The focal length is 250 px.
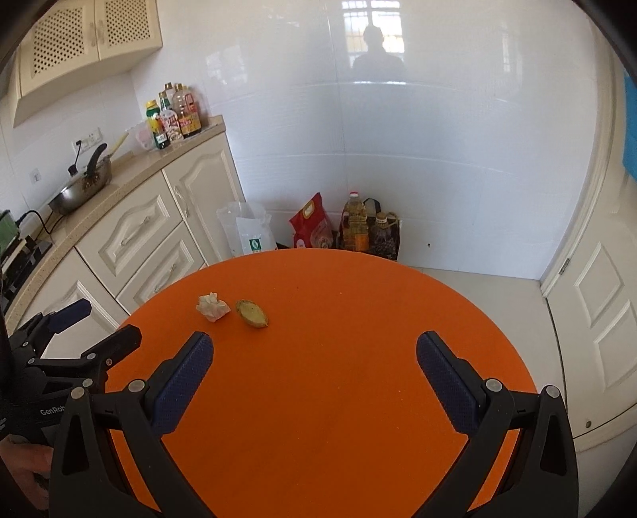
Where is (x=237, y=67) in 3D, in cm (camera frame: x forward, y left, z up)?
(72.9, 29.9, 78.3)

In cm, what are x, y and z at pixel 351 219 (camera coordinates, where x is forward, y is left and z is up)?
(100.1, -16.3, 17.8)

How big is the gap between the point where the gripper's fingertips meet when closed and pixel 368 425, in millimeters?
117

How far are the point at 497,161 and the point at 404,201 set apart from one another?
458mm

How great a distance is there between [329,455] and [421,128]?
95.7cm

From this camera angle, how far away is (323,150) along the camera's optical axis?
0.92m

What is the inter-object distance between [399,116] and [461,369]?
2.998ft

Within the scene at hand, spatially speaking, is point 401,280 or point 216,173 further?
point 216,173

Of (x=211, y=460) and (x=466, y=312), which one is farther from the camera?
(x=466, y=312)

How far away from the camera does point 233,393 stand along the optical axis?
203 millimetres

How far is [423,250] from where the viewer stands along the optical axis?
3.671ft

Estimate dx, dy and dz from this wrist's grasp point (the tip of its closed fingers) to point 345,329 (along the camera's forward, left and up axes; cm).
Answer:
(11.5, -3.3, -3.2)

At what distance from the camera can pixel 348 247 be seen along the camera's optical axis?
3.268 ft

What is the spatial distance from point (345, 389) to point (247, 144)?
105.3 cm

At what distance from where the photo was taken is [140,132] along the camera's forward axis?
84.3 centimetres

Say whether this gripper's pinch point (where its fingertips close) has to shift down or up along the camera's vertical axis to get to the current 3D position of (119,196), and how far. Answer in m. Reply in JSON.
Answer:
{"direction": "up", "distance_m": 0.237}

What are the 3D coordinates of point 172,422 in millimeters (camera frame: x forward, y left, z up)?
(64, 50, -57)

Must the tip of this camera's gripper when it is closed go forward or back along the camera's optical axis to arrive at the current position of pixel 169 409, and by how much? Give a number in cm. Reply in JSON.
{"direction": "back", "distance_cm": 6.5}

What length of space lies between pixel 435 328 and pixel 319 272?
0.506 feet

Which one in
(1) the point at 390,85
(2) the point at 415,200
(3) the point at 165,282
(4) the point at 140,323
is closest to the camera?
(4) the point at 140,323

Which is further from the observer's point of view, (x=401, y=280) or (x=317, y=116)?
(x=317, y=116)

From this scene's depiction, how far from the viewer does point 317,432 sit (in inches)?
6.75

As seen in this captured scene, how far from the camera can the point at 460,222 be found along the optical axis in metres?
0.95

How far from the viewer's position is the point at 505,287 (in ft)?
3.32

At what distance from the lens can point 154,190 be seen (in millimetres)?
683

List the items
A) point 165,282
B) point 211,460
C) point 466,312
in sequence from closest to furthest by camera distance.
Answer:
point 211,460, point 466,312, point 165,282
